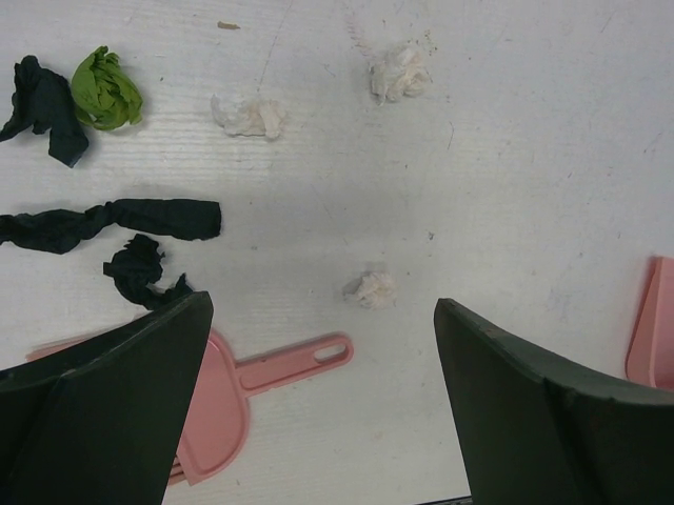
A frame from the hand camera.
Question: Between the claim that the dustpan handle is further left than the pink dustpan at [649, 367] and the claim that the pink dustpan is further left than the dustpan handle, which is mistaken, the second claim or the first claim?
Answer: The second claim.

Question: From which side should air be blown at the pink dustpan to move it toward the photo's middle, right or left?
Answer: Right.

